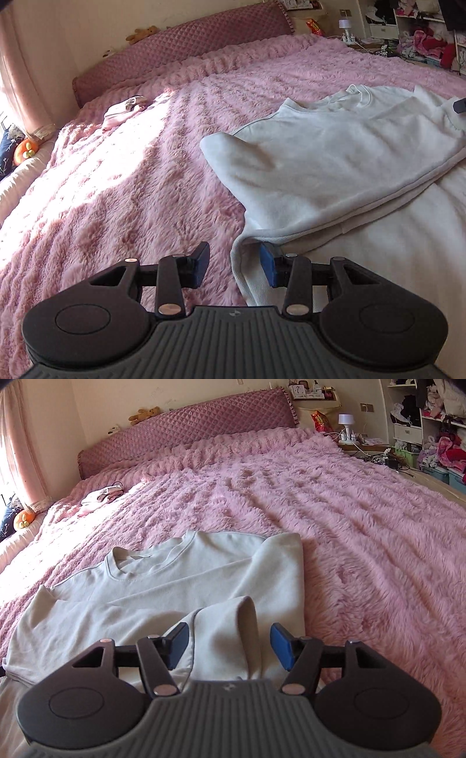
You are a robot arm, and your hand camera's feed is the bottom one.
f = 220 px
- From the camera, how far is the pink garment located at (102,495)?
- 103 centimetres.
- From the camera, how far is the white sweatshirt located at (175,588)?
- 26 centimetres.
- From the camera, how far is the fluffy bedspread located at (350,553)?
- 23 centimetres.
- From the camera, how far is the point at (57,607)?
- 28 centimetres.
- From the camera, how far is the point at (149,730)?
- 4 centimetres.
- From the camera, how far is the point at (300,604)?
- 19 centimetres.
